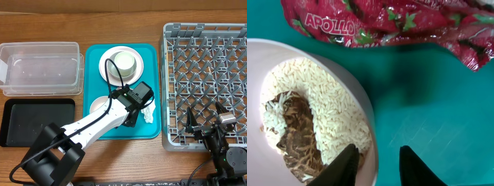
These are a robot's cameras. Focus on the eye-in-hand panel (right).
**How far away does the wrapper at x=394, y=21 sit from the point where this was shot?**
84 millimetres.

**Range to the spot at pixel x=465, y=74?**
107 millimetres.

**I'm wondering how far the wrapper at x=394, y=21 is from the brown scrap at x=297, y=134.**
100 millimetres.

**I'd like to know the distance between the spot at pixel x=491, y=170 and the spot at pixel x=448, y=132.**
45 millimetres.

**How far from the camera would you say the spot at pixel x=396, y=155 is?**
137 millimetres.

**How far away from the viewer does the spot at pixel x=321, y=79 sit?**
122 millimetres.

**Compute the depth of the brown scrap at x=297, y=134 in camera coordinates.**
123 millimetres.

**How far are the spot at pixel x=482, y=76 and the spot at pixel x=396, y=155 from each other?**
88 millimetres.

